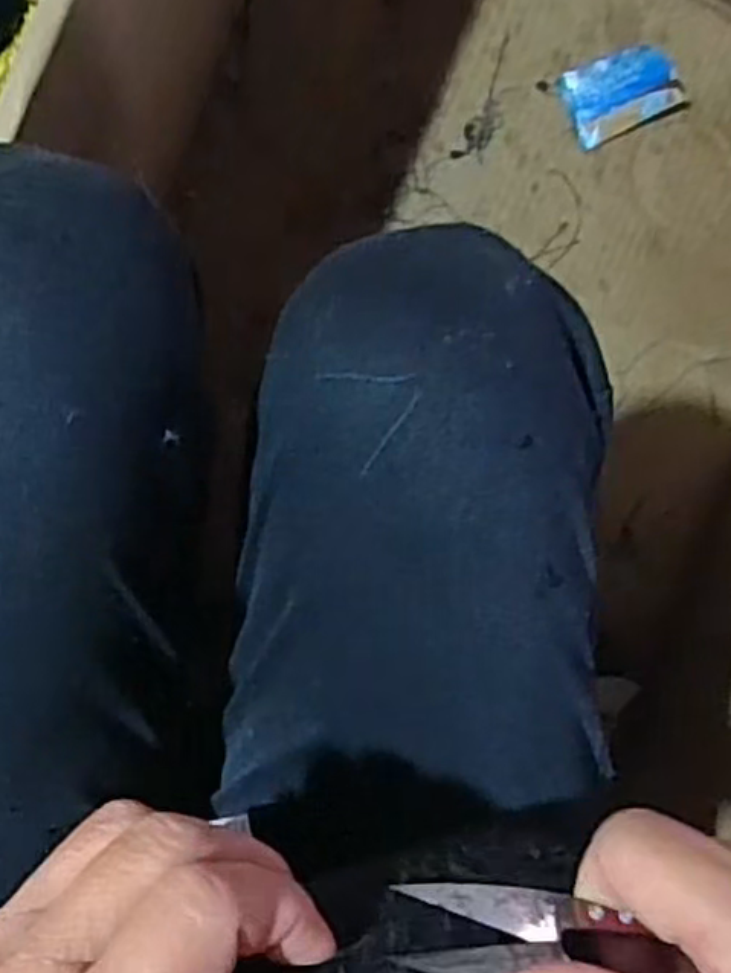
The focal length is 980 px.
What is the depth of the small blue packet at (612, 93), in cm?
68.2
